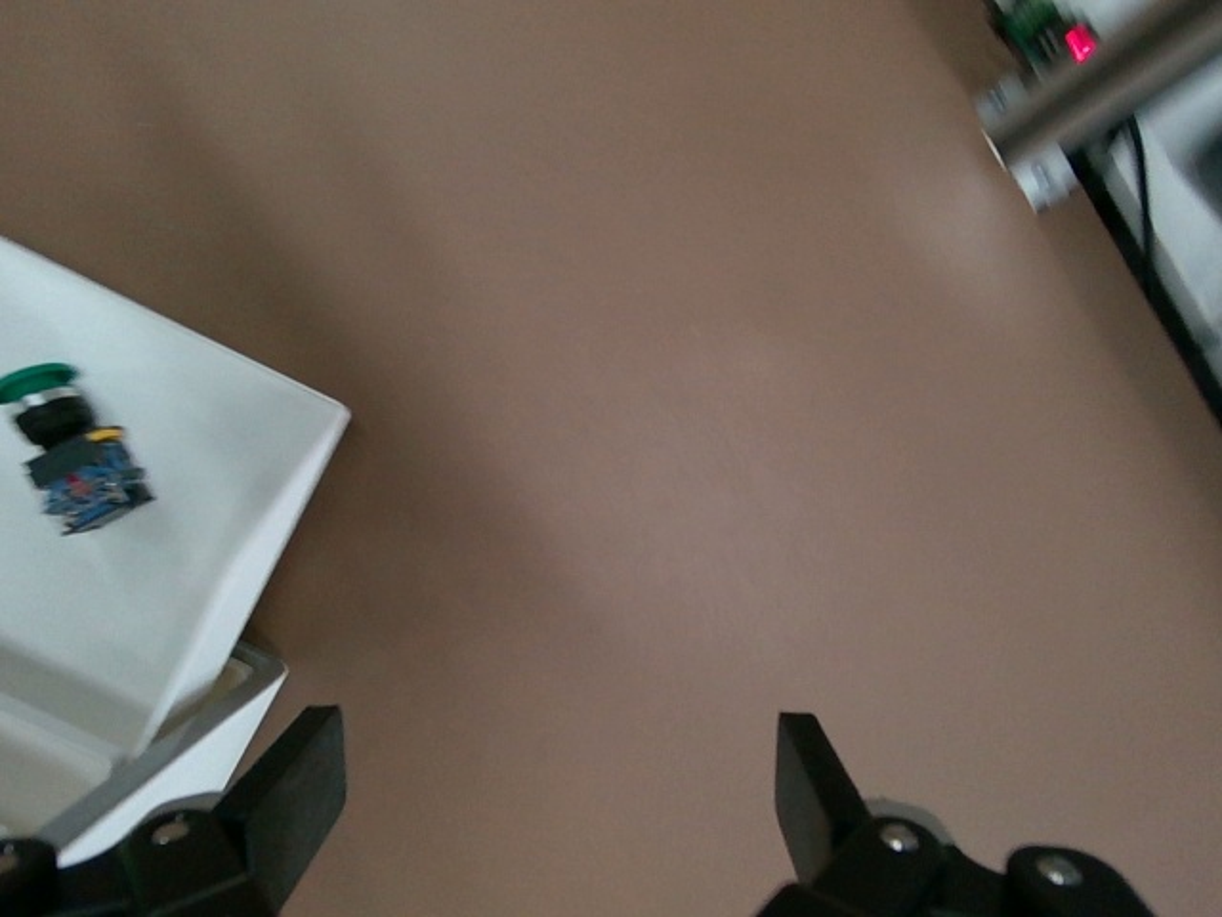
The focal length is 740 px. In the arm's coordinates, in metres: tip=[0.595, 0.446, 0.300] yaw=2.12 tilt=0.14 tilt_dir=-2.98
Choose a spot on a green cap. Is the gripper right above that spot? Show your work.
Green cap: pixel (41, 377)
Where the gripper would land: (568, 564)
Offset right in the image ~ -0.253 m
Offset up in the image ~ 0.106 m
Image right, in the arm's axes = (cos(yaw), sin(yaw)) = (cos(2.12), sin(2.12)) = (-0.522, 0.853)
Image up, in the arm's axes = (-sin(yaw), cos(yaw)) = (-0.853, -0.522)
Move = offset right * image right + offset up * image up = -0.253 * (-0.522, 0.853) + 0.106 * (-0.853, -0.522) = (0.042, -0.271) m
Goal = tip + move = (0.595, 0.446) + (0.042, -0.271) = (0.637, 0.175) m
Distance to move = sqrt(0.042**2 + (-0.271)**2) = 0.274 m
Lined up (within 0.02 m)? 0.274 >= 0.02, so no
